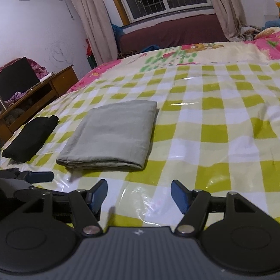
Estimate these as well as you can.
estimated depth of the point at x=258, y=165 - 0.196 meters
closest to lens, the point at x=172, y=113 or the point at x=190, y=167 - the point at x=190, y=167
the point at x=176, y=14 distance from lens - 1.739 meters
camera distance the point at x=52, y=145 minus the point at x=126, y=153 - 0.202 meters
